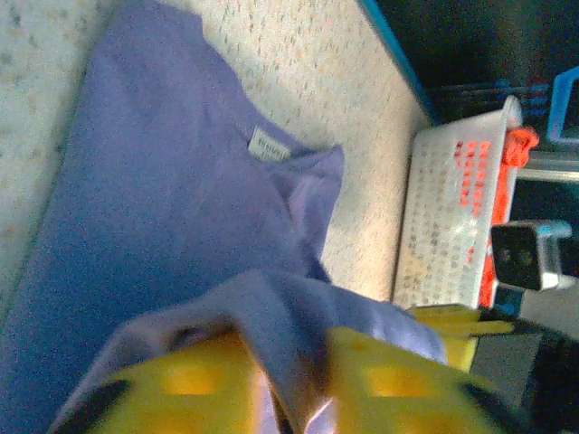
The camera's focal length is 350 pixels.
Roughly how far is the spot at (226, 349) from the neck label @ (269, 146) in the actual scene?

16.7 cm

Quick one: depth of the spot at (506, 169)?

49.9 cm

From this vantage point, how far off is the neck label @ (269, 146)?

22.6 cm

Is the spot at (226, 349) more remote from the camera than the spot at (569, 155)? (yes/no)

no

